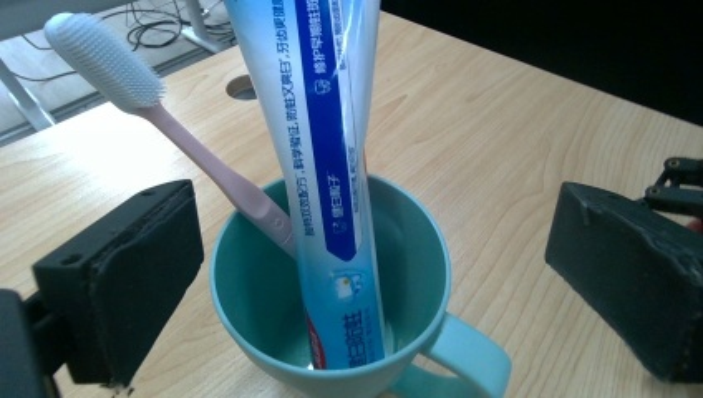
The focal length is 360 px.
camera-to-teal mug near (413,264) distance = 163 mm
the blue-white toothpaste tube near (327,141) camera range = 113 mm
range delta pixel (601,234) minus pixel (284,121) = -40 mm
